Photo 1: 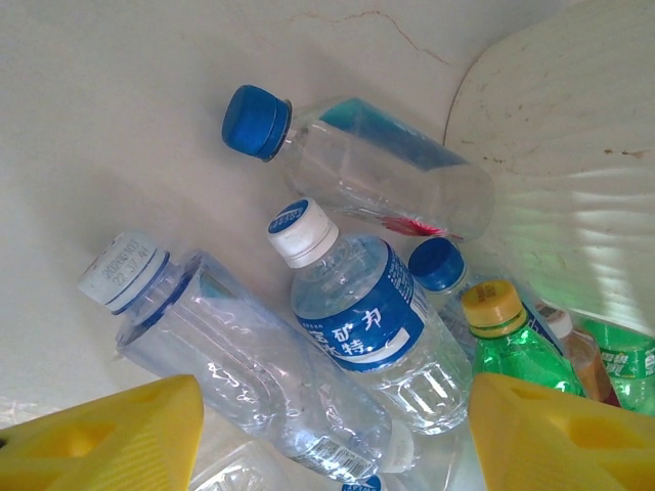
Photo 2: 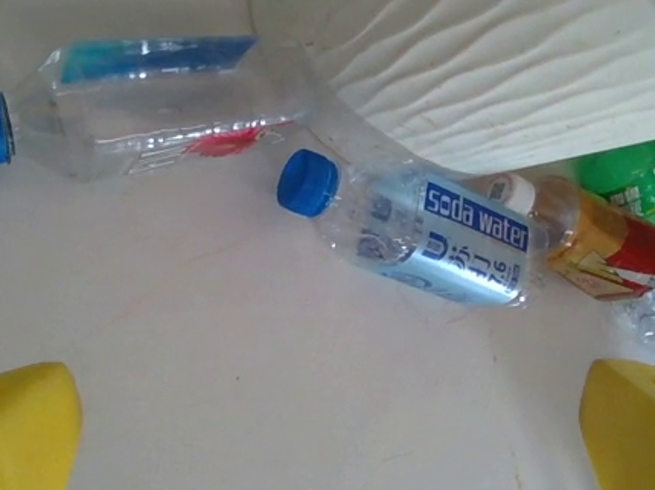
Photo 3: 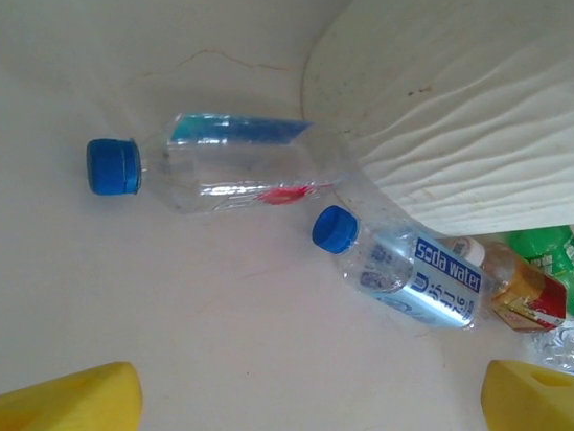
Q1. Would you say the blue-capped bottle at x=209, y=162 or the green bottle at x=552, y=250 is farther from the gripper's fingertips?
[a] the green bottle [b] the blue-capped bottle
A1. a

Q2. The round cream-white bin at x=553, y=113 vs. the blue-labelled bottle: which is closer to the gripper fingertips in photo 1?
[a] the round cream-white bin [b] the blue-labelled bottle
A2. b

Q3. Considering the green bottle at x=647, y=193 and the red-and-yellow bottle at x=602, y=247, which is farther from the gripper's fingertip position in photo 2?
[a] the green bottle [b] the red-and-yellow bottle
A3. a

